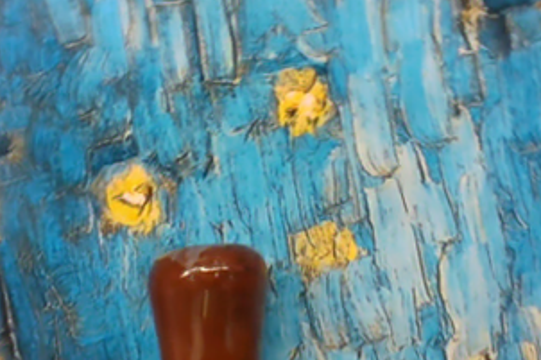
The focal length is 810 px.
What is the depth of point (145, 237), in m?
0.30
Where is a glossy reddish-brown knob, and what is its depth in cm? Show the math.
Pixel: (205, 319)
Edges: (157, 335), (263, 328)
Size in pixels = √((263 - 157)² + (335 - 328)²) = 106 px
Actual size ≈ 3.2 cm
Depth = focal length · actual size / size in pixels = 810 · 3.2 / 106 = 24.5 cm
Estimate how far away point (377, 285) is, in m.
0.30
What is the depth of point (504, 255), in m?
0.29
